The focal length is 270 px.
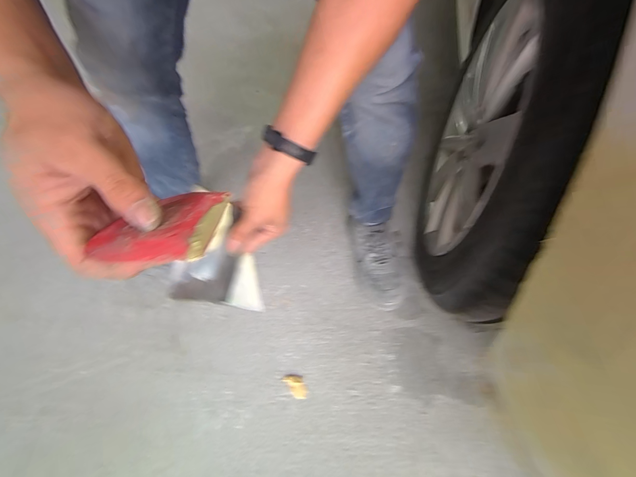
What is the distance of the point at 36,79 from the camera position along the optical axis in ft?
0.524

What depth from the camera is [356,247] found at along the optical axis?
638 millimetres

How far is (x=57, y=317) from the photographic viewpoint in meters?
0.618

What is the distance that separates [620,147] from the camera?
5.45 inches

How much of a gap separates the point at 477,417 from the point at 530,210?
0.439 m

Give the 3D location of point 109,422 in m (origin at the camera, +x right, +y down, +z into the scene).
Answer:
(-0.383, 0.338, 0.501)

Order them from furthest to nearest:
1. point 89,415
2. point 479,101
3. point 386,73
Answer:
point 89,415 → point 479,101 → point 386,73

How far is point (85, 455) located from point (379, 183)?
2.320ft

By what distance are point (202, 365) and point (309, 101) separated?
0.538 meters

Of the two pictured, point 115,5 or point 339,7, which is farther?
point 115,5

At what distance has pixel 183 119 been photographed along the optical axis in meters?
0.495

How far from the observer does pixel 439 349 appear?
0.567 meters

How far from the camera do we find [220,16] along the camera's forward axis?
4.263 feet

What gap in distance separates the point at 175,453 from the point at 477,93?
807 mm

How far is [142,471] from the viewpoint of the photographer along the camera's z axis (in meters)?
0.454

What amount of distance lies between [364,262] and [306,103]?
15.87 inches

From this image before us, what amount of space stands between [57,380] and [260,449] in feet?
1.416

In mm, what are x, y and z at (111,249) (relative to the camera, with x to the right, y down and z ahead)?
(-118, 7, 156)

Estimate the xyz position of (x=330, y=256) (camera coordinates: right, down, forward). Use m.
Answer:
(0.032, 0.046, 0.695)

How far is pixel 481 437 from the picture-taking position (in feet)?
1.556

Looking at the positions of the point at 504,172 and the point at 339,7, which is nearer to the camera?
the point at 339,7

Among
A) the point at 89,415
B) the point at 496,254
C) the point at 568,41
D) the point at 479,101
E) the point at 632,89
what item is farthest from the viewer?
the point at 89,415

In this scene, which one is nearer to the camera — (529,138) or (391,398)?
(529,138)
